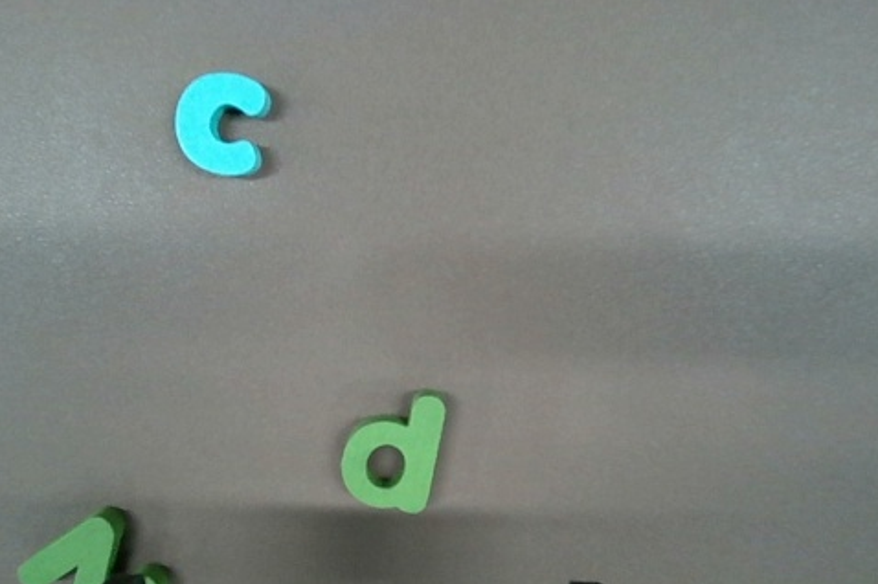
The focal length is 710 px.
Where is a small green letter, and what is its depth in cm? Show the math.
Location: (416, 438)
Endpoints: (347, 439), (436, 456)
Apparent span = √((436 - 347)² + (456 - 439)²) = 91 px
Actual span ≈ 2.4 cm
Distance from the camera = focal length · actual span / apparent span = 710 · 2.4 / 91 = 18.7 cm
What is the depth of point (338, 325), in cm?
19.1
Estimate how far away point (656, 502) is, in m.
0.197
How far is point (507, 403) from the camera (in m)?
0.193
